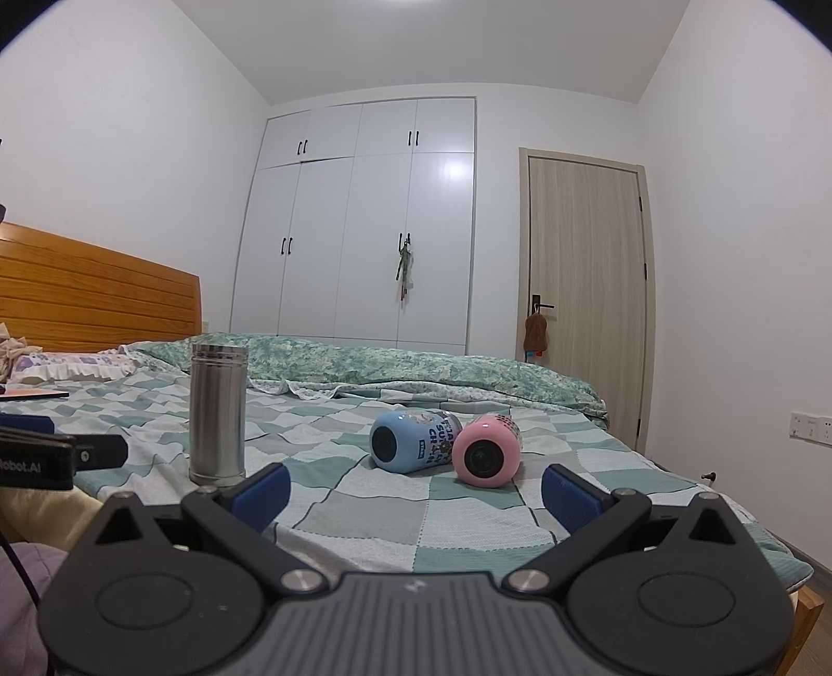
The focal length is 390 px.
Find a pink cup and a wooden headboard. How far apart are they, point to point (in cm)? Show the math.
Pink cup: pixel (486, 449), depth: about 42.0 cm
Wooden headboard: pixel (122, 297), depth: about 146.8 cm
Gap in the image plane: about 160.3 cm
Depth gap = 146.8 - 42.0 = 104.8 cm
Straight-line distance = sqrt(gap in the image plane^2 + depth gap^2) = sqrt(160.3^2 + 104.8^2) = 191.5 cm
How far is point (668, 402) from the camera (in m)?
1.93
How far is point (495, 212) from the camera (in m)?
2.26
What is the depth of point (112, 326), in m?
1.40
